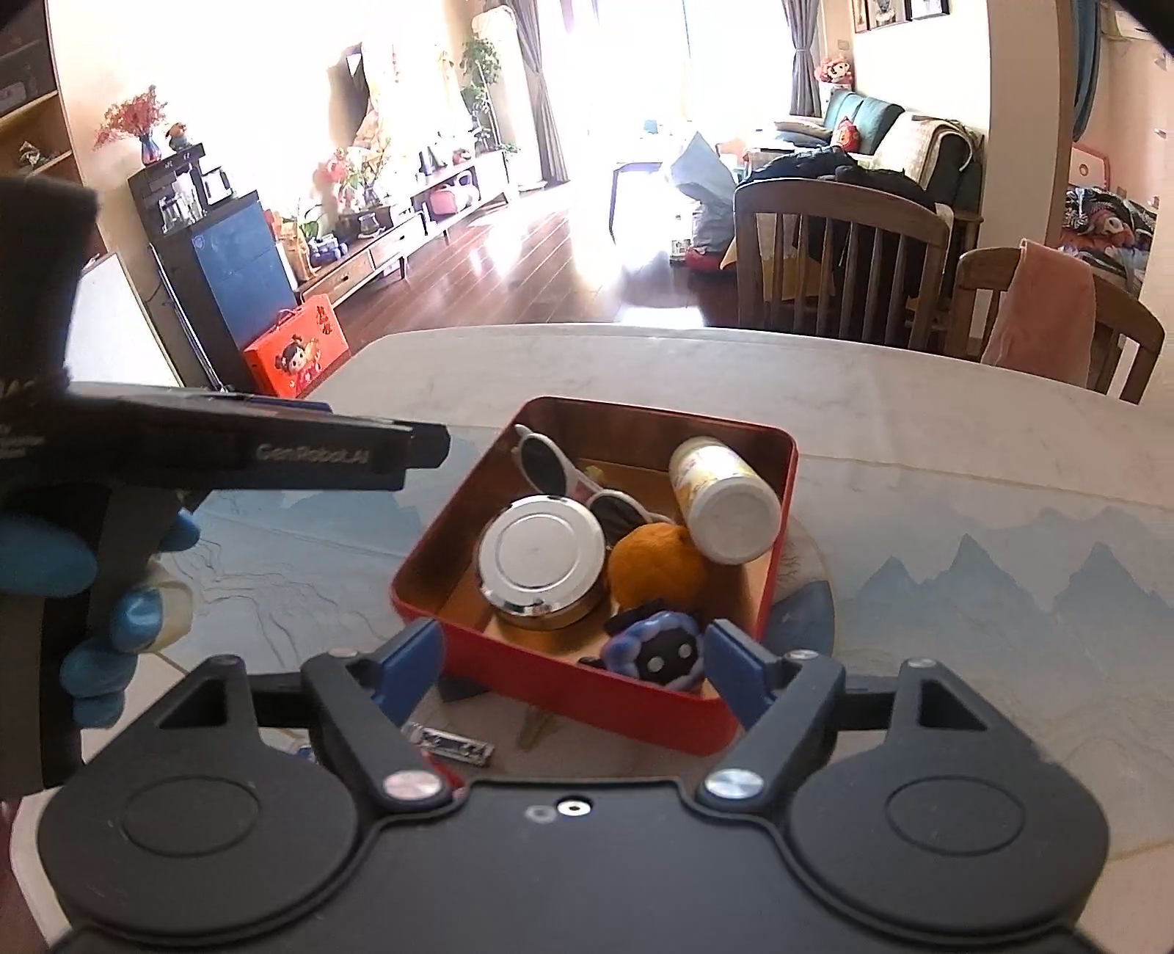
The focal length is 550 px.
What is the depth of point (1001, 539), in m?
0.290
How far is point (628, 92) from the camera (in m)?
3.659
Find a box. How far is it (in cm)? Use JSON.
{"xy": [303, 343], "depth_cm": 207.3}
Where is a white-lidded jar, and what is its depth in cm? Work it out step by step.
Pixel: (731, 508)
Edge pixels: (690, 532), (752, 469)
Size in pixels = √((752 − 690)² + (532 − 469)²) = 88 px
True size ≈ 4.2 cm
Depth = focal length × true size ÷ size in pixels = 550 × 4.2 ÷ 88 = 26.2 cm
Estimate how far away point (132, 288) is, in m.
1.336
